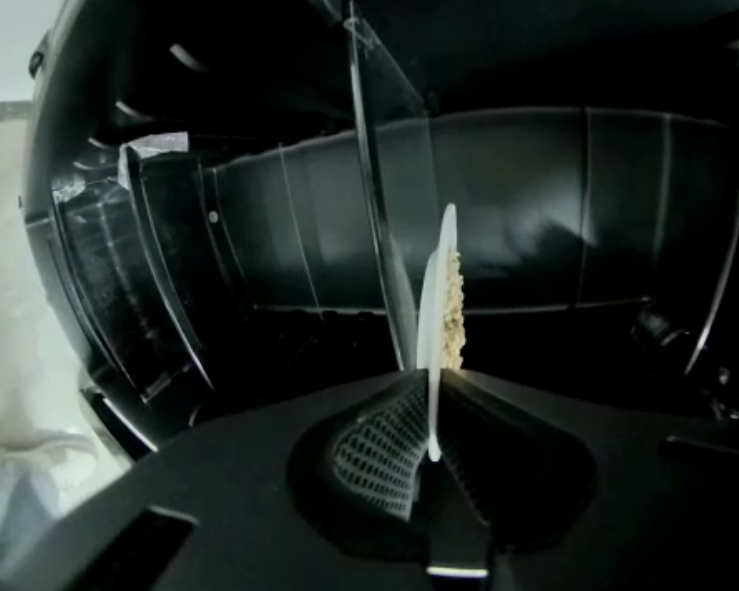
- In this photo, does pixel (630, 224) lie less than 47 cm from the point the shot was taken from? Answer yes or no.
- Yes
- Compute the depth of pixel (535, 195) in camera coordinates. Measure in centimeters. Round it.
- 25 cm
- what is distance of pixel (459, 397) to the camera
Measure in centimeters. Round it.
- 9 cm
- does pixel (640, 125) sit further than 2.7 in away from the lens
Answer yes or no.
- Yes
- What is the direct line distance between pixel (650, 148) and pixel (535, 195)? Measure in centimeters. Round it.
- 18 cm
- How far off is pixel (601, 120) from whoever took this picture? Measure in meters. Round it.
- 0.17 m
